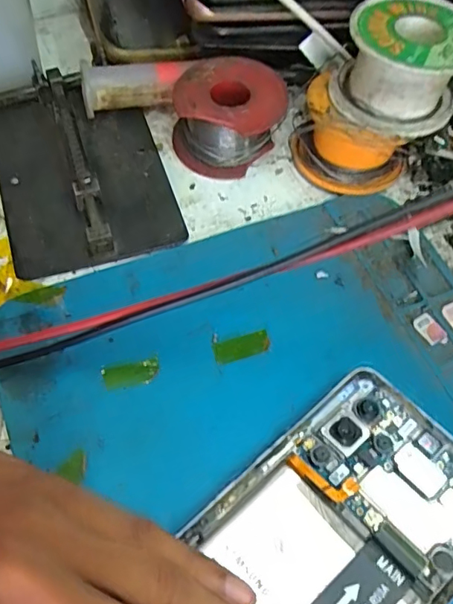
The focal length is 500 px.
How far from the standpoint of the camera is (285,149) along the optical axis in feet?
0.88

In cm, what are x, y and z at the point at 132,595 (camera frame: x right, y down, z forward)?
(-2.4, 7.7, 11.8)

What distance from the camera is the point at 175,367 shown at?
7.65 inches

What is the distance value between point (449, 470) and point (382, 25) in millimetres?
177

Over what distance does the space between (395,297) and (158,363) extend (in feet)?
0.35

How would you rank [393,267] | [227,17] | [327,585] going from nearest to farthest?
[327,585] < [393,267] < [227,17]

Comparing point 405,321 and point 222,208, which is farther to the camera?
point 222,208

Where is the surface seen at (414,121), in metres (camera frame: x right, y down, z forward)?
(0.077, -0.073, 0.239)

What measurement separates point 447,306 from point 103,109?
18.9cm

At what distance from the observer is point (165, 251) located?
0.23 meters

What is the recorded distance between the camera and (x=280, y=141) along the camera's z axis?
27.0cm

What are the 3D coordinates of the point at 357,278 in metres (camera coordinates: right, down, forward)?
(0.055, -0.008, 0.230)

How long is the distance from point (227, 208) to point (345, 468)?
13.1 centimetres

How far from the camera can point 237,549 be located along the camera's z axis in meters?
0.15

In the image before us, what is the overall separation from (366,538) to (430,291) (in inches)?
4.41

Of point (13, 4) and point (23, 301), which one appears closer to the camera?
point (23, 301)

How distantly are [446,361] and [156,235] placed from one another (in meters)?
0.13

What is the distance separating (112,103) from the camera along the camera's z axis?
0.26 metres

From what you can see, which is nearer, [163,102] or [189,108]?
[189,108]

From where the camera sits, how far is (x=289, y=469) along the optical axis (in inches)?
6.79

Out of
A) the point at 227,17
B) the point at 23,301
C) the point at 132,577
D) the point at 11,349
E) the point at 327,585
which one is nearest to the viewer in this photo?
the point at 132,577

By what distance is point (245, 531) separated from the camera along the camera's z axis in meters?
0.16

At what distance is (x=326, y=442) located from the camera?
0.595 ft
